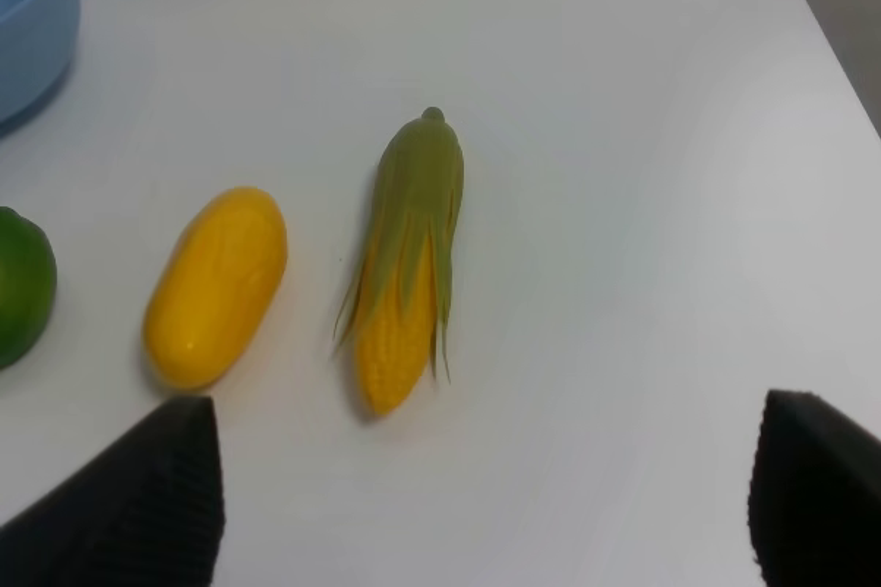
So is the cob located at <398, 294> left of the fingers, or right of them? left
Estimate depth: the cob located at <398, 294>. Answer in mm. approx. 425 mm
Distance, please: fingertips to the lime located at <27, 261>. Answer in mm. approx. 390 mm
